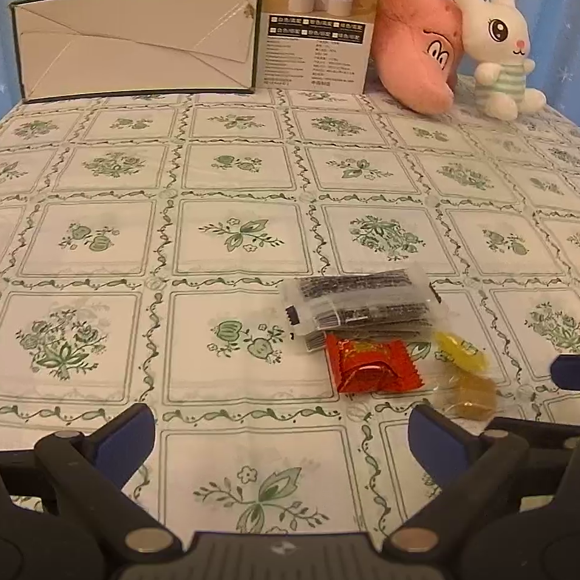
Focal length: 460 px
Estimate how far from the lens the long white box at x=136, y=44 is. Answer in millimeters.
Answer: 410
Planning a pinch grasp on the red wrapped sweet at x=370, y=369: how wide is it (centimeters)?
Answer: 2.5
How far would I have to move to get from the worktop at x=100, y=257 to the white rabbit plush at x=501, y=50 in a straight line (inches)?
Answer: 19.8
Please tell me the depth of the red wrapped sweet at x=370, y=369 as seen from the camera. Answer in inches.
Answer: 8.2
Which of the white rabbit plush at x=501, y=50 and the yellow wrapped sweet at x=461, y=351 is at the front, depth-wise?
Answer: yellow wrapped sweet
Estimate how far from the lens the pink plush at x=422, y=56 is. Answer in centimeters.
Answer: 45.7
